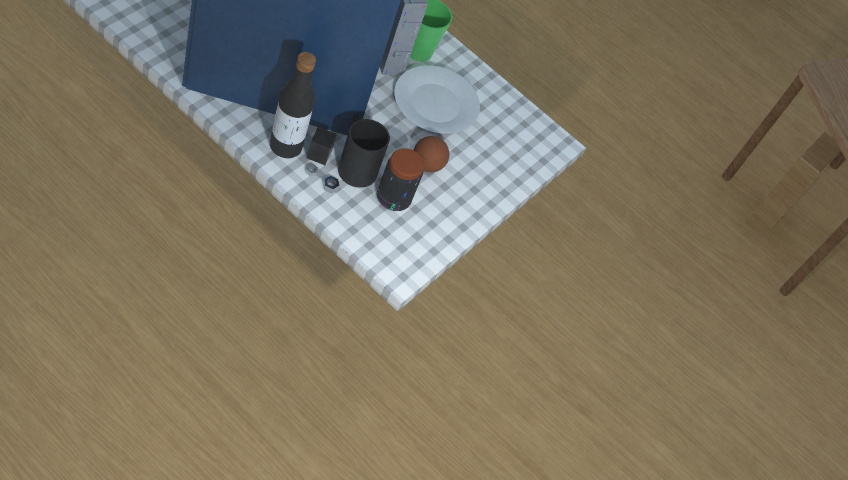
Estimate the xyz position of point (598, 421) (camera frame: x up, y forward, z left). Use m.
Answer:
(-0.427, 2.712, -0.411)

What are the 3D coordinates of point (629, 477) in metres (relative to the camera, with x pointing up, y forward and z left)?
(-0.547, 2.650, -0.473)

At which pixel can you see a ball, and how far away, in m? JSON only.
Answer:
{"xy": [433, 153], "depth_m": 2.071}

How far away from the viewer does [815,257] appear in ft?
9.60

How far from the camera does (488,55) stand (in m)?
3.29

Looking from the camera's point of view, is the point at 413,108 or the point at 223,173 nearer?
the point at 413,108

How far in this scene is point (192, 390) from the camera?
250.2cm

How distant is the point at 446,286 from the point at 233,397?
605 millimetres

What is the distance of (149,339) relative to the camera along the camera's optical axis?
2.54 metres

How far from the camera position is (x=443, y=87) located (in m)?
2.24

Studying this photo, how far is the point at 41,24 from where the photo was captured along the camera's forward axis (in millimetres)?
2956

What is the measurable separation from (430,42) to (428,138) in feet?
0.78

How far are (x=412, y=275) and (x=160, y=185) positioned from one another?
1018mm

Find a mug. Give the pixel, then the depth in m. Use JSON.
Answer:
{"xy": [359, 160], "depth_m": 2.000}

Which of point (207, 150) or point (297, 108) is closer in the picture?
point (297, 108)

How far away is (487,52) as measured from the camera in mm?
3300

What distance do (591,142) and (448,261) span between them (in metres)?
1.29

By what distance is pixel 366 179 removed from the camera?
2.05 m

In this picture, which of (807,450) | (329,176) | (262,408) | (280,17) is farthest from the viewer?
(807,450)
